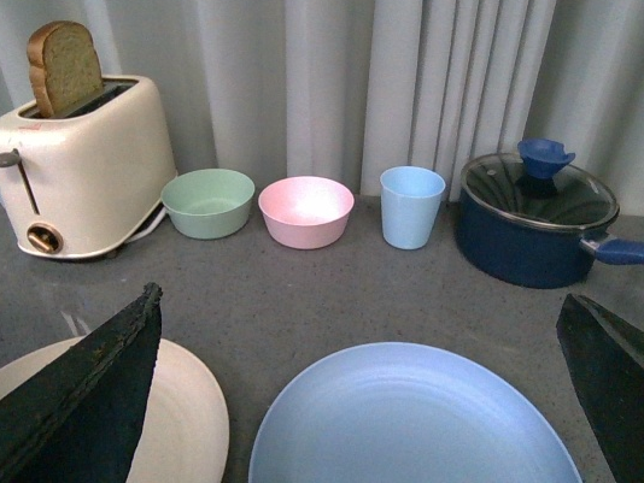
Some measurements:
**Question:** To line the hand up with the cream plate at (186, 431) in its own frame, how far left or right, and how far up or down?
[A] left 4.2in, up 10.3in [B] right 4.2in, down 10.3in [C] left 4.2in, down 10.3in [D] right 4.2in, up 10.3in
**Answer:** C

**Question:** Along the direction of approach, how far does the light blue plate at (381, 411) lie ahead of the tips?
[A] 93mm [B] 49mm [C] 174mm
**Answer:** C

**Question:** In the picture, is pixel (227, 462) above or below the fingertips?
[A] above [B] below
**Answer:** B

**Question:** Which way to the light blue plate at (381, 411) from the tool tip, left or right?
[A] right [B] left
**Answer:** A

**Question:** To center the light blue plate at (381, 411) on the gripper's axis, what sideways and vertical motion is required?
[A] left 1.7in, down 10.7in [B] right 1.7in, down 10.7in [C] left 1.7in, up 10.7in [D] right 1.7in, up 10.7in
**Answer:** B

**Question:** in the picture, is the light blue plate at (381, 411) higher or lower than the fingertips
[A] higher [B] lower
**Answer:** B

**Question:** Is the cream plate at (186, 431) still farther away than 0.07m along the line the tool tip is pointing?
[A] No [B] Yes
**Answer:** B

